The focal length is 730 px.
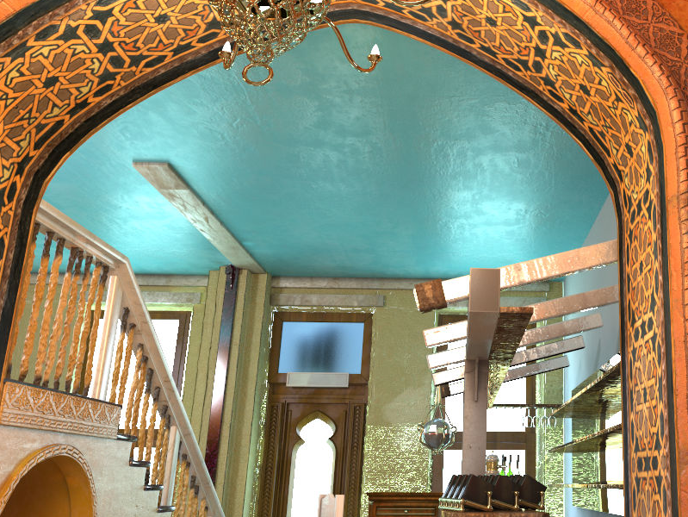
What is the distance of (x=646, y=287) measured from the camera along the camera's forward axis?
3.58 meters

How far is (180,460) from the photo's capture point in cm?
780

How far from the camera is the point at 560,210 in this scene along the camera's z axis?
26.7ft

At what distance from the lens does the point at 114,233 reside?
10.1 m

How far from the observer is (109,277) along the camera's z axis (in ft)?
20.4

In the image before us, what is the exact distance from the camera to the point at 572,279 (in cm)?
1004

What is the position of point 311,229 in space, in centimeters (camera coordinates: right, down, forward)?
(-38, -35, 941)

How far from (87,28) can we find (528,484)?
3.70 metres

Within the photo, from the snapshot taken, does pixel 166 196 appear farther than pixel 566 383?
No

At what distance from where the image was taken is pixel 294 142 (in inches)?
278

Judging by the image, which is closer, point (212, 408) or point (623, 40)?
point (623, 40)

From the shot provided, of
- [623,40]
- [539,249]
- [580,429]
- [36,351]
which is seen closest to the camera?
[623,40]

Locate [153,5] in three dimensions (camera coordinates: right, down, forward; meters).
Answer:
(-1.05, -1.40, 4.46)

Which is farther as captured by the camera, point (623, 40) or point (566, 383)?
point (566, 383)

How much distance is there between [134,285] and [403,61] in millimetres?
2769

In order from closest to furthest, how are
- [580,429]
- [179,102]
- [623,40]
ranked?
[623,40] → [179,102] → [580,429]

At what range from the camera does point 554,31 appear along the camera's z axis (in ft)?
12.8

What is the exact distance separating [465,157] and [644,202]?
11.3 feet

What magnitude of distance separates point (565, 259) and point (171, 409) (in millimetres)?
4296

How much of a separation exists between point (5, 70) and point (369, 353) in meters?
7.64

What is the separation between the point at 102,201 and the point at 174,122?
8.00 ft

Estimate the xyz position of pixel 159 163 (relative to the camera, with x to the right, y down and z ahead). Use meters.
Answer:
(-1.78, -0.93, 7.78)

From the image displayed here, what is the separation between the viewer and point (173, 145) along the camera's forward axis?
736cm
